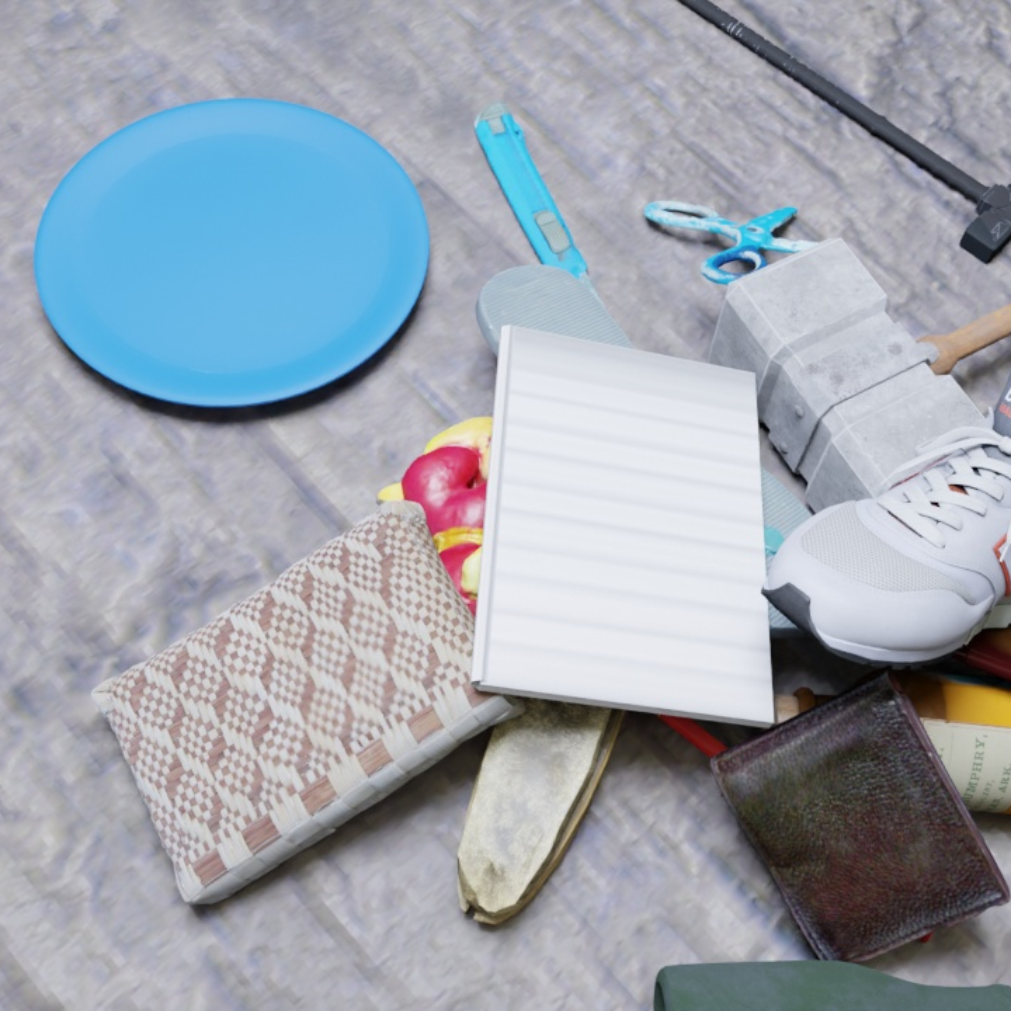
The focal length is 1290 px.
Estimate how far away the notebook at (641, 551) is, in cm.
64.4
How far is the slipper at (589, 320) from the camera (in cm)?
70.1
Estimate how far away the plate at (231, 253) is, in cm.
76.5
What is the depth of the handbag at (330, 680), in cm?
62.0
